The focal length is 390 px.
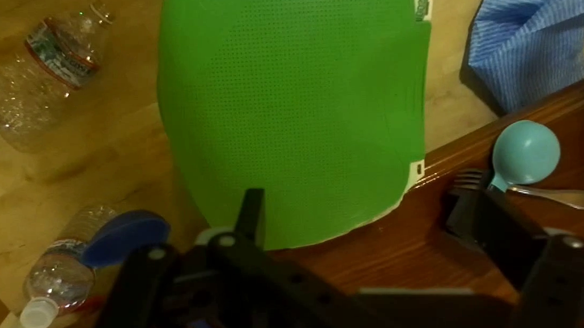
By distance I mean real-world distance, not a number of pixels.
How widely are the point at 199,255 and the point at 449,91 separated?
53.3 cm

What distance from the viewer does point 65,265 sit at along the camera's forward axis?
0.41m

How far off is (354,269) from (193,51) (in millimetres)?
310

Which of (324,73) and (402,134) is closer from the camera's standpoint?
(324,73)

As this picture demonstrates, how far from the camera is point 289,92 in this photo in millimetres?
300

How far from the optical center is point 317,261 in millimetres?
450

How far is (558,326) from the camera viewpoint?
7.5cm

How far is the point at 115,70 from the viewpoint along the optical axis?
19.32 inches

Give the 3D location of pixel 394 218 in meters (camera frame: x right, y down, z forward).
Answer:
(0.119, 0.063, 0.453)

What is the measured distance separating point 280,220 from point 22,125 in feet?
1.20

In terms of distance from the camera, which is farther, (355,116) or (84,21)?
(84,21)

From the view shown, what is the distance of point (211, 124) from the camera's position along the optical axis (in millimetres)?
304

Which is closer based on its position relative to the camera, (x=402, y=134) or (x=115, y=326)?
(x=115, y=326)

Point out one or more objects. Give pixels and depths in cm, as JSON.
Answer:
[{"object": "fork", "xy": [563, 196], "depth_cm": 46.5}, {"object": "pale blue spoon", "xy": [525, 150], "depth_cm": 41.3}]

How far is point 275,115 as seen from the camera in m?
0.30

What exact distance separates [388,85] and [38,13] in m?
0.42

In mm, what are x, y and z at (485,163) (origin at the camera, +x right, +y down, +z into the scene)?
(218, 0, 441)

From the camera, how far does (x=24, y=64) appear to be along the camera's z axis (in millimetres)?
469
